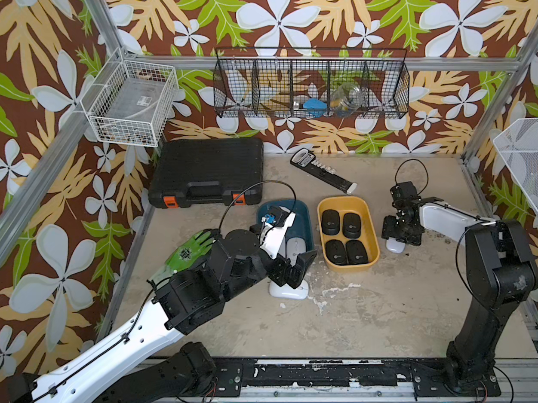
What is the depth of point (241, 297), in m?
0.884
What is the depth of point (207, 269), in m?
0.502
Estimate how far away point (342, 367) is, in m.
0.778
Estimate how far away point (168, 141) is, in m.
1.204
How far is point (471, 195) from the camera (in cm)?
114.2
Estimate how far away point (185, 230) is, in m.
1.022
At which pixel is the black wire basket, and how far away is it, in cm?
(255, 82), 97.8 cm
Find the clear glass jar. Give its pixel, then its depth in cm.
(345, 95), 100.4 cm
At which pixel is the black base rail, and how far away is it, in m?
(416, 377), 0.754 m
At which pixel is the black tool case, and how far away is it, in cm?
(187, 170), 108.0 cm
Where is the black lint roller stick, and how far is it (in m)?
(302, 157), 1.209 m
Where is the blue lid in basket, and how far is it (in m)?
(315, 107), 0.956 m
